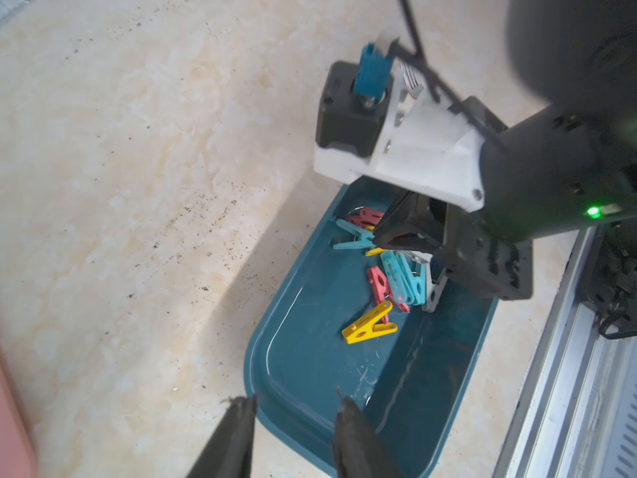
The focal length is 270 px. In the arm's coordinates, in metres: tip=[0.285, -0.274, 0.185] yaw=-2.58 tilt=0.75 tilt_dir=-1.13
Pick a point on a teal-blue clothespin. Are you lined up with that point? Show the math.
Teal-blue clothespin: at (362, 243)
Going straight down, the gripper lands at: (266, 357)
Error right in the picture ≈ 0.099 m
Error up in the picture ≈ 0.105 m
Picture right, in the arm's axes = (cos(yaw), sin(yaw)) = (cos(-2.58), sin(-2.58)) = (-0.846, -0.533)
Picture up, in the arm's axes = (-sin(yaw), cos(yaw)) = (0.533, -0.846)
Move = error right * picture right + error up * picture up = 0.099 * (-0.846, -0.533) + 0.105 * (0.533, -0.846) = (-0.028, -0.142) m
Goal = tip + move = (0.285, -0.274) + (-0.028, -0.142) = (0.257, -0.416) m
Distance to move = sqrt((-0.028)^2 + (-0.142)^2) = 0.145 m
Lined up (within 0.02 m)? 0.145 >= 0.02, so no
